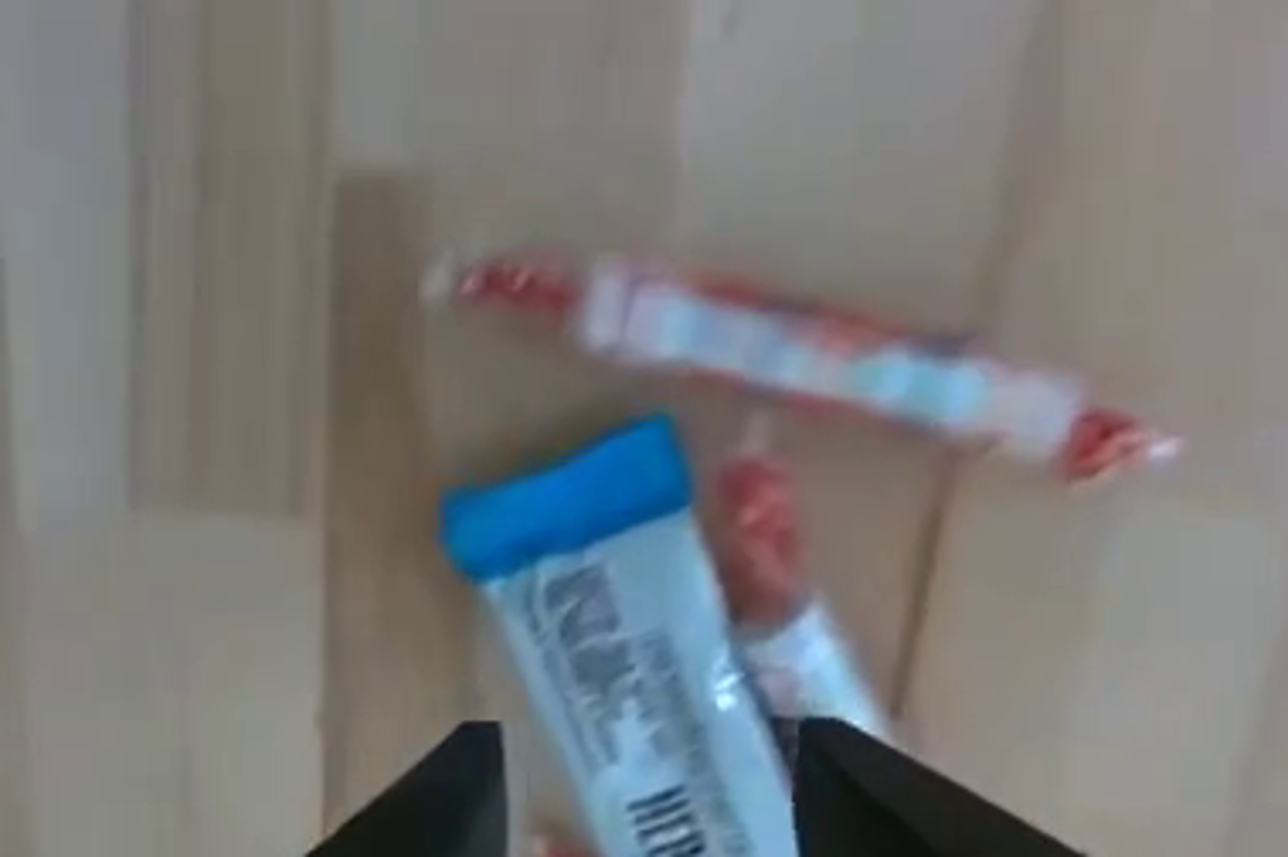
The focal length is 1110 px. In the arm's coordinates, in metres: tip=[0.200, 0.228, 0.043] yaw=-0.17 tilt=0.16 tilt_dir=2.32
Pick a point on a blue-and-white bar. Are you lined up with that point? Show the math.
Blue-and-white bar: at (657, 797)
Going straight down, the gripper lands at: (689, 657)
Offset right in the image ≈ -0.004 m
Offset up in the image ≈ -0.020 m
Image right, in the arm's axes = (cos(yaw), sin(yaw)) = (cos(-0.17), sin(-0.17)) = (0.986, -0.169)
Image up, in the arm's axes = (-sin(yaw), cos(yaw)) = (0.169, 0.986)
Move = offset right × image right + offset up × image up = -0.004 × (0.986, -0.169) + (-0.020) × (0.169, 0.986) = (-0.007, -0.019) m
Target = tip + move = (0.200, 0.228) + (-0.007, -0.019) = (0.193, 0.209) m
Distance to move = √((-0.007)² + (-0.019)²) = 0.02025 m
Lined up (within 0.02 m)? 0.02025 ≥ 0.02, so no
